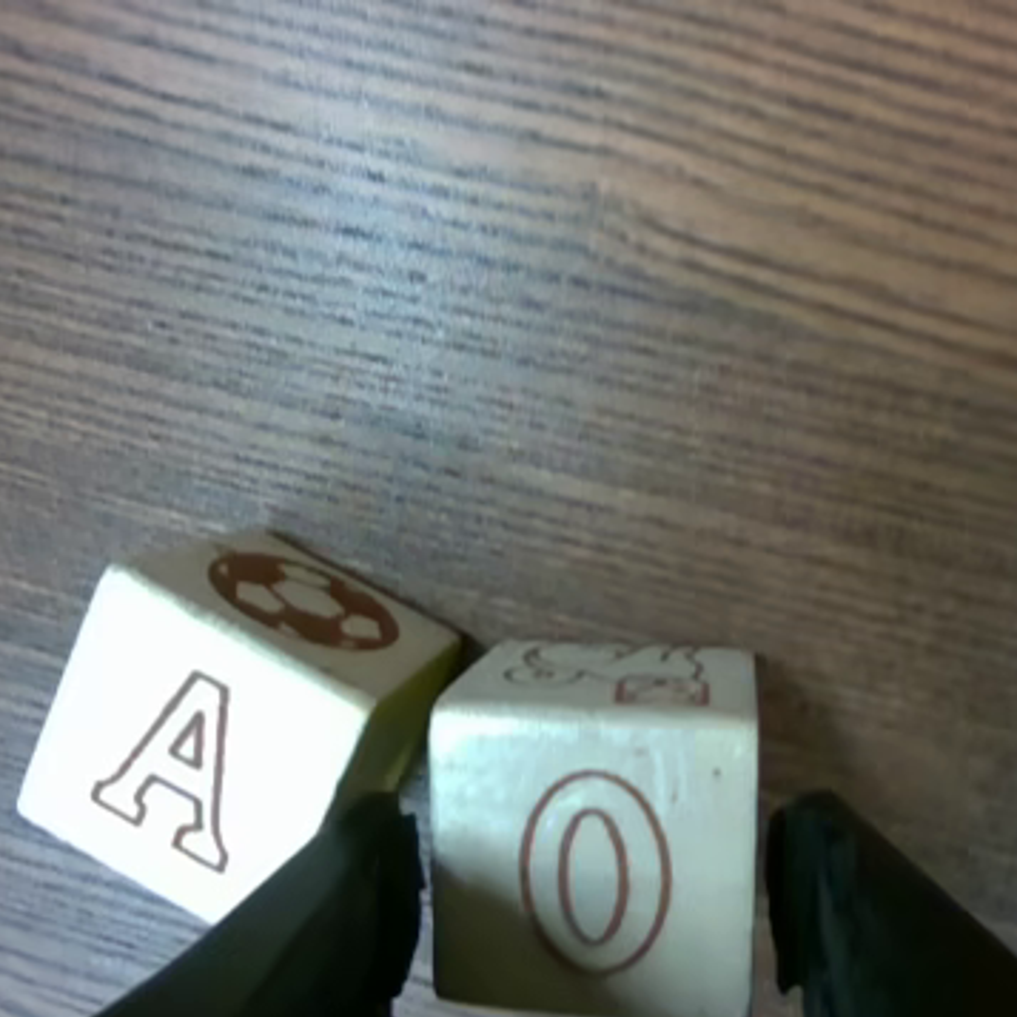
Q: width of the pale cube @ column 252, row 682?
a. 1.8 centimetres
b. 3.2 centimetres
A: b.
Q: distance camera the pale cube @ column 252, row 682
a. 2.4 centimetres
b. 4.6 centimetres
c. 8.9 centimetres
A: c.
